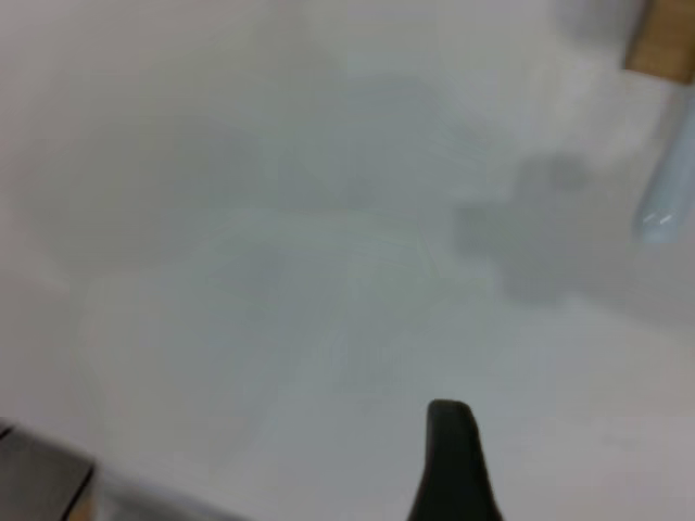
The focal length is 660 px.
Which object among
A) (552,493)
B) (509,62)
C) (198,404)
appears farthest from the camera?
(198,404)

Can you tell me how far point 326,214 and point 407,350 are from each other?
7.1 centimetres

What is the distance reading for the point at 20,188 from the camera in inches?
13.37

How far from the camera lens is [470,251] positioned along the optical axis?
0.899ft

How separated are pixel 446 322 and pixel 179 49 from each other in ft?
0.549

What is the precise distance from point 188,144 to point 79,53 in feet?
0.220

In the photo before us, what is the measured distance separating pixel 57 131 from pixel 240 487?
0.660 feet

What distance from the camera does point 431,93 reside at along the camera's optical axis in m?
0.263

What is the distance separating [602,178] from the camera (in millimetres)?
251

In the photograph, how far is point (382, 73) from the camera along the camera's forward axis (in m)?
0.267

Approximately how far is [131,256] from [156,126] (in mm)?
67

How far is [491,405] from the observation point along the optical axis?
0.289m

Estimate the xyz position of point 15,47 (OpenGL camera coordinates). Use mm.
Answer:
(-156, 105, -319)

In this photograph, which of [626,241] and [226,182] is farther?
[226,182]

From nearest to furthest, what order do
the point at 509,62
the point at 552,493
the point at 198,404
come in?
1. the point at 509,62
2. the point at 552,493
3. the point at 198,404

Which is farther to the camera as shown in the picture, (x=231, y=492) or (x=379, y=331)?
(x=231, y=492)

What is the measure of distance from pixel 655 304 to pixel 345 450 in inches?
6.04

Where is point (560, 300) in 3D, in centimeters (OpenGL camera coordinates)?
(8.8, -1.4, -26.8)

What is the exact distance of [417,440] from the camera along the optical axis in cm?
30.6

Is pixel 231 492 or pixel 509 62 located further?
pixel 231 492

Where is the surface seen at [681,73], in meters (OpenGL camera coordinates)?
(0.106, 0.060, -0.207)

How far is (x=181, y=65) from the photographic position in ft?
0.964

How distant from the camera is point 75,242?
337 millimetres
